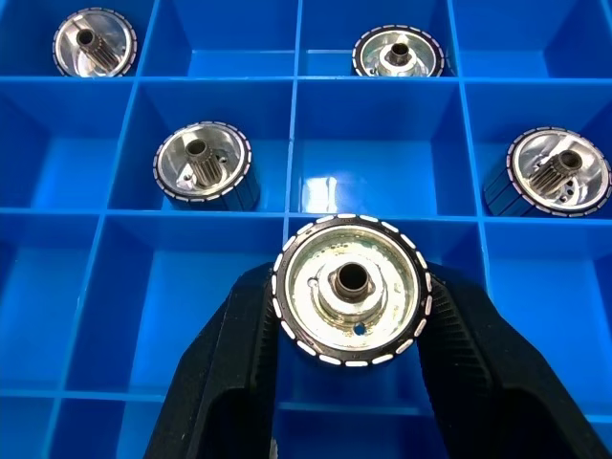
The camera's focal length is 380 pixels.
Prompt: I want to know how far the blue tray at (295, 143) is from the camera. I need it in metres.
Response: Approximately 0.136 m.

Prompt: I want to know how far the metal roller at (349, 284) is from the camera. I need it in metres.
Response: Approximately 0.086 m.

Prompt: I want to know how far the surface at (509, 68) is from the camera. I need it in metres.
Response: Approximately 0.169 m.

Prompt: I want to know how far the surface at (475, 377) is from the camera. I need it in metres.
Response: Approximately 0.064 m.

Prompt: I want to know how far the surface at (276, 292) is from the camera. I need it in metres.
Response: Approximately 0.083 m.

